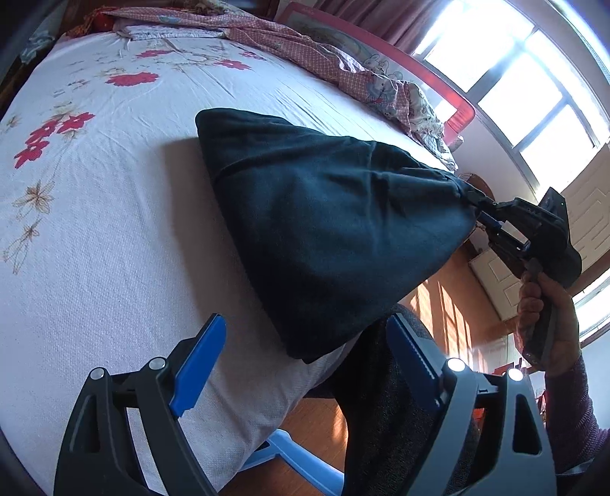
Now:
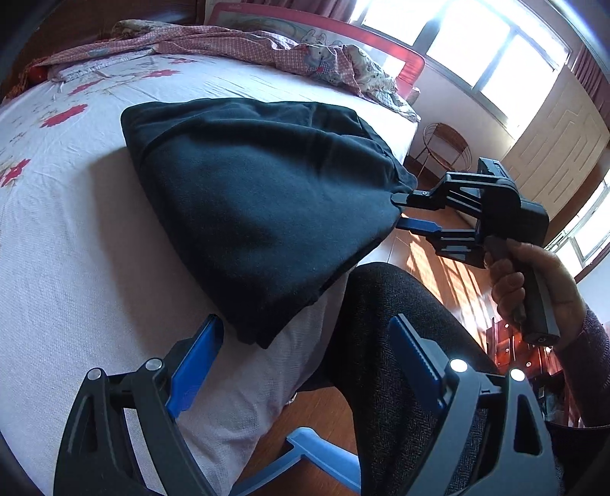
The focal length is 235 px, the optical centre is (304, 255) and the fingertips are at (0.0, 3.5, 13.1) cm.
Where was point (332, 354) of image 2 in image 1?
[347, 371]
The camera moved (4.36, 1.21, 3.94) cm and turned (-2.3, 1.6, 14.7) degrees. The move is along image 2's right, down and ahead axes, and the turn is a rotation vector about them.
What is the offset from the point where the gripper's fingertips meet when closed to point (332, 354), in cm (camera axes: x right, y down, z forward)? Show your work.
In image 1: (347, 371)
Lens distortion: too large to triangulate
Estimated depth ≈ 21.7 cm
Right of the camera ≈ 2.8 cm
Down from the camera ≈ 9.8 cm
Offset = (right, down, depth) - fingertips = (2.8, 9.8, 21.7) - (0.0, 3.5, 13.1) = (2.8, 6.3, 8.6) cm
Between the fingers? no
